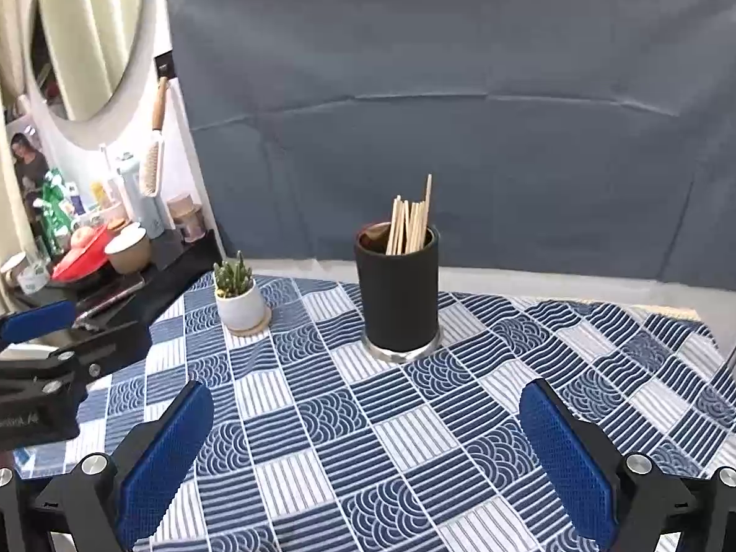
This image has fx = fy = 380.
Operator: Tell me how far into the scene the small potted cactus sits, measured from the camera. In cm, please. Tell me briefly.
Robot: 57.9 centimetres.
Operator: Could you tell me how long the small potted cactus is in the real world, in cm? Tell me briefly.
Robot: Maybe 12.2 centimetres.
